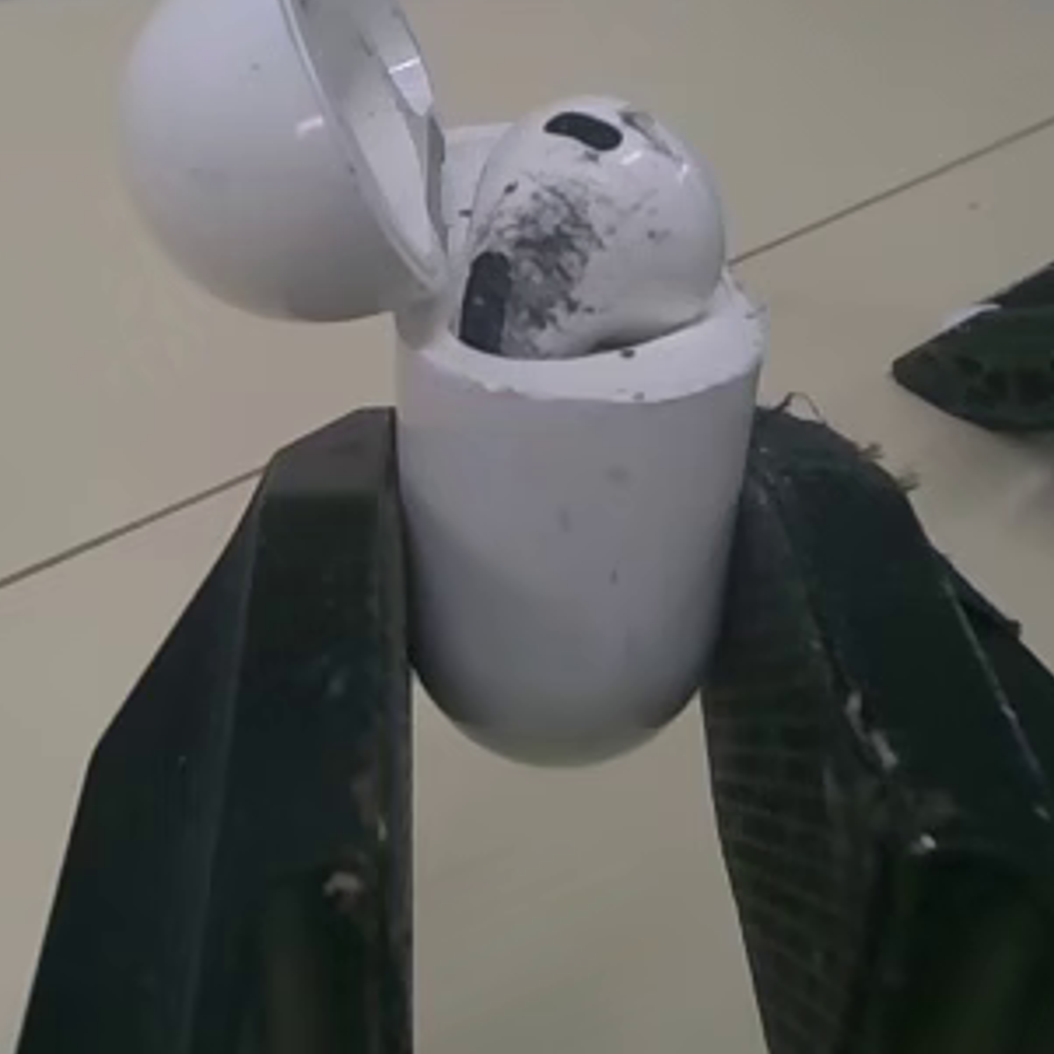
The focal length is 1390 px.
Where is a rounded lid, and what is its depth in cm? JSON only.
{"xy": [281, 134], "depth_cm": 6.8}
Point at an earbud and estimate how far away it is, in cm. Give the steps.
Location: (593, 239)
Edges: (470, 227), (723, 227)
Size in pixels = 723 - 470 = 253 px
Real size ≈ 1.4 cm
Distance = focal length · real size / size in pixels = 1390 · 1.4 / 253 = 7.7 cm
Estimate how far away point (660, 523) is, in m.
0.074
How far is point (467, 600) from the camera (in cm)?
7.7
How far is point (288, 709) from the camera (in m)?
0.062
